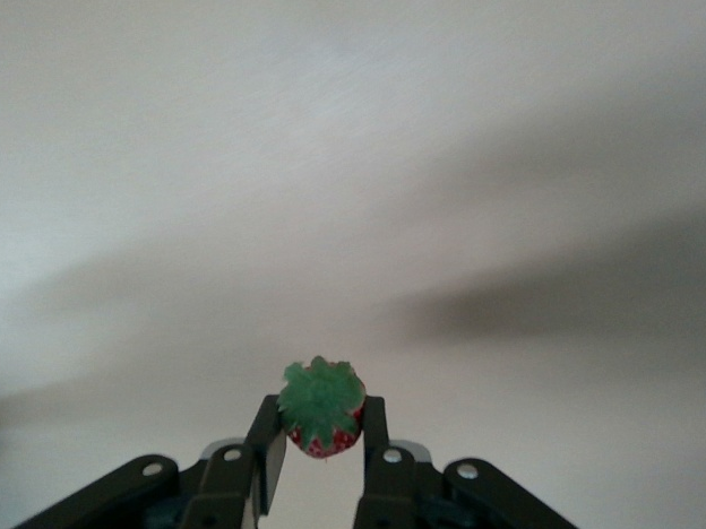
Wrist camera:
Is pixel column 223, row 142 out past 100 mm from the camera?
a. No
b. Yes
b
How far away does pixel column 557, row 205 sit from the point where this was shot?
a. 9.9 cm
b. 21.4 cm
b
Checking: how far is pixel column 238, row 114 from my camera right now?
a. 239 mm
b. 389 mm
a
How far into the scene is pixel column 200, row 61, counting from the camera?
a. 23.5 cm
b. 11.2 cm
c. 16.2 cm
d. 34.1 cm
a
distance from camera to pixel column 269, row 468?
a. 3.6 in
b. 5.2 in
b
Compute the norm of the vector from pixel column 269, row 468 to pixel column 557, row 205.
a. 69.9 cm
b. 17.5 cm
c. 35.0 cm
b
